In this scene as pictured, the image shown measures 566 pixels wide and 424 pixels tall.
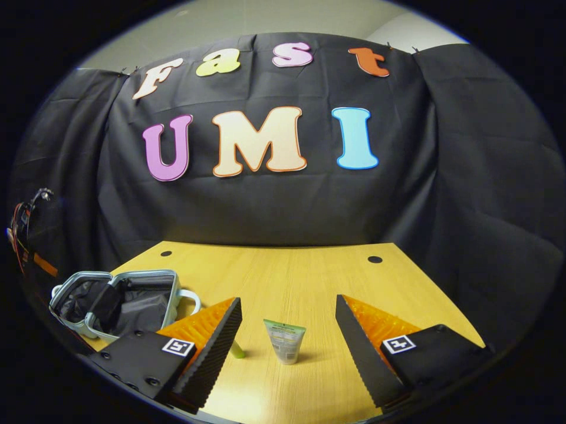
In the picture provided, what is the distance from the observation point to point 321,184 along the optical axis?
72.5 cm

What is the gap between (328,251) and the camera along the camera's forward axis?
0.739 meters

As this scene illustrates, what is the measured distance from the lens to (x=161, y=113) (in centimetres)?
67.2

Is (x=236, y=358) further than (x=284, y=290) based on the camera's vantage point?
No

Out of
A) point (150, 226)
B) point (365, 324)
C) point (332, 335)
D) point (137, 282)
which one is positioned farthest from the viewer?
point (150, 226)

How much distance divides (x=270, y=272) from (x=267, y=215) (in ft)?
0.887

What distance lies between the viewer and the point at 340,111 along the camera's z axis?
0.657 meters

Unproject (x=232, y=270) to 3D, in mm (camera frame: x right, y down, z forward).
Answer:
(-176, 223, 606)

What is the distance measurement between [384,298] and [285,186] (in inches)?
22.02

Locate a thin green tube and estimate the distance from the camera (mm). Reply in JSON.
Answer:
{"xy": [236, 352], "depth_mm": 246}

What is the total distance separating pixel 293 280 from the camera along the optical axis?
0.546 m

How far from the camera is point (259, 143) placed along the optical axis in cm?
70.3

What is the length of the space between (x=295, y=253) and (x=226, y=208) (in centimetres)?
35.2

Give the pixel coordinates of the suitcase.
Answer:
(137,303)

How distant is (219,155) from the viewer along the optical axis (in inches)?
28.12

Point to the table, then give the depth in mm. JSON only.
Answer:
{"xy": [301, 277], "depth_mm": 562}

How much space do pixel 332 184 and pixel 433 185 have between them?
0.510 meters

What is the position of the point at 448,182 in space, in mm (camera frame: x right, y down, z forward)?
(735, -157, 595)

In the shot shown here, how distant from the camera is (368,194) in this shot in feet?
2.360
